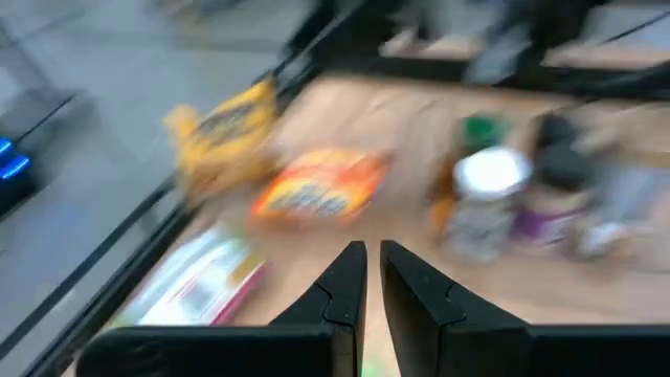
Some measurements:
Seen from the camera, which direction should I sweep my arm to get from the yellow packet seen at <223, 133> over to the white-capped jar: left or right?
right
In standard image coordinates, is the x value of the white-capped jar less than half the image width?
no
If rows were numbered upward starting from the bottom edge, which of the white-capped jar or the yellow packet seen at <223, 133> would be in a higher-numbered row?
the yellow packet
